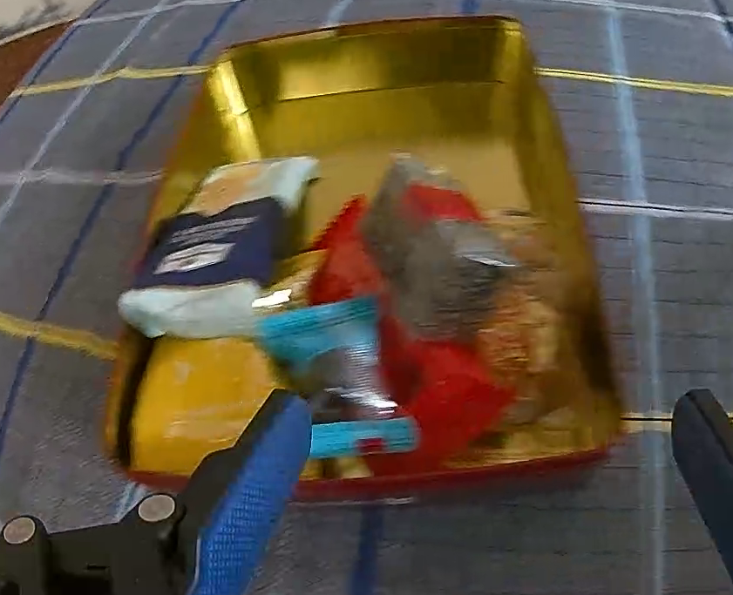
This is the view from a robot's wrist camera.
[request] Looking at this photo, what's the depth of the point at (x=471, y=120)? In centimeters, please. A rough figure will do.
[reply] I'd say 28 cm.
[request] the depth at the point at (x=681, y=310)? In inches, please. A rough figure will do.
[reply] About 8 in.
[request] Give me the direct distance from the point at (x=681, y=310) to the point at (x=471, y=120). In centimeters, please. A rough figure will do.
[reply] It comes to 15 cm.
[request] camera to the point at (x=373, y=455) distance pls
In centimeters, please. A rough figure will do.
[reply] Roughly 17 cm from the viewpoint.
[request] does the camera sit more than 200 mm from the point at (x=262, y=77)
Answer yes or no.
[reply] yes
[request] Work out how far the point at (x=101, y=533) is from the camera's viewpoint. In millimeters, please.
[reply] Somewhere near 76 mm.
